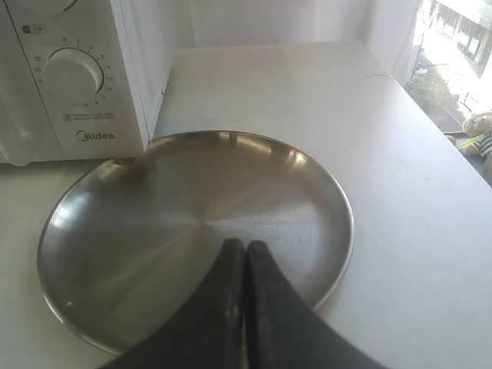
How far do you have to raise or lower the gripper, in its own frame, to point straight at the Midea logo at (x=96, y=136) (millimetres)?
down by 34
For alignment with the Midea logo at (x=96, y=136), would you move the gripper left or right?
left
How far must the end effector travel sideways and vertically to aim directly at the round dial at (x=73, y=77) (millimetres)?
left by 146, up by 30
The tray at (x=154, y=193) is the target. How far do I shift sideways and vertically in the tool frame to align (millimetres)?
left by 87, down by 84
